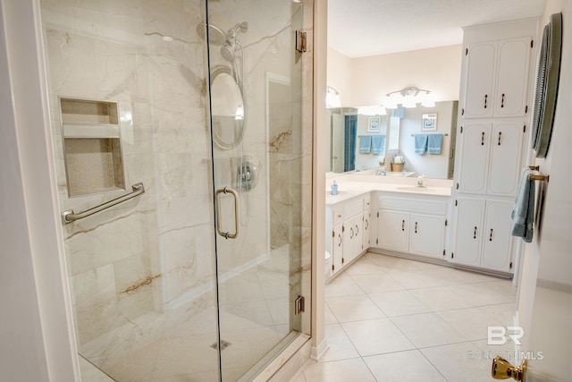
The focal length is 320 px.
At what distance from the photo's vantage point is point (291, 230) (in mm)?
2104

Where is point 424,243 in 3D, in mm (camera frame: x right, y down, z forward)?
(1605, 609, 3746)

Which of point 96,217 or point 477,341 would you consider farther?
point 477,341

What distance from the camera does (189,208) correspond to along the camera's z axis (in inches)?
97.6

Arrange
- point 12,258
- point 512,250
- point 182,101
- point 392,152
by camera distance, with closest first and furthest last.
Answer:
1. point 12,258
2. point 182,101
3. point 512,250
4. point 392,152

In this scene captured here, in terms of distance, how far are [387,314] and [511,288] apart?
1.42 metres

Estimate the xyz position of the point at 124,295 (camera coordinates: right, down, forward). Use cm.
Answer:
(-106, 69, 212)

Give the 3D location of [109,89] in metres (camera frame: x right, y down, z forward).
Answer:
(-1.05, -0.61, 1.94)

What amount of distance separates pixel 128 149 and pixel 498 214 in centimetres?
342

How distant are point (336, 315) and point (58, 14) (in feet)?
8.94

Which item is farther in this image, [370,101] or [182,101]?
[370,101]

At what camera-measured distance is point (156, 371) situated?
1994 millimetres

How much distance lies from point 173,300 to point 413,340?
1.78 meters

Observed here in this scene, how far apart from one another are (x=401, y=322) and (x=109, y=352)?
6.90 ft

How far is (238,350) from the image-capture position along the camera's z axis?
1961mm

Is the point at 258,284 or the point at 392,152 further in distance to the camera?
the point at 392,152

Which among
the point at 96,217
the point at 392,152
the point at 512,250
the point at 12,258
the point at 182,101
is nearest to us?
the point at 12,258

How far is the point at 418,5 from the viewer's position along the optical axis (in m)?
2.71

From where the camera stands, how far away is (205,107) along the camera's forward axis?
247 cm

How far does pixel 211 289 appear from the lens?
2.58m

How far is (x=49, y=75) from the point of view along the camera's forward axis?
1648 millimetres

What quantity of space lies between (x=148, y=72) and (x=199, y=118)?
47cm

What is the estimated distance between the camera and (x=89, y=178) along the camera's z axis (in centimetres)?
191
